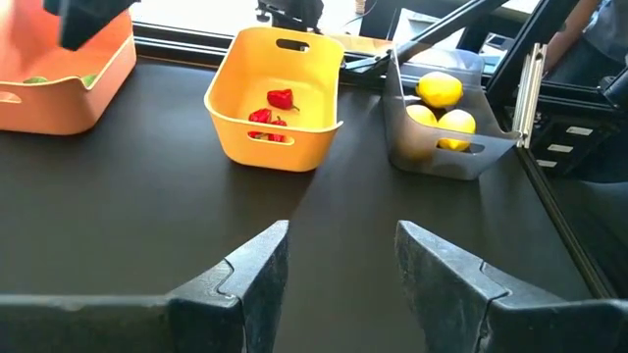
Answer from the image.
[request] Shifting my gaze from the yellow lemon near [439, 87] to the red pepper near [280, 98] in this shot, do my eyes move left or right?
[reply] left
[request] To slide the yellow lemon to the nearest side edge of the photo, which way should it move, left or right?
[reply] right
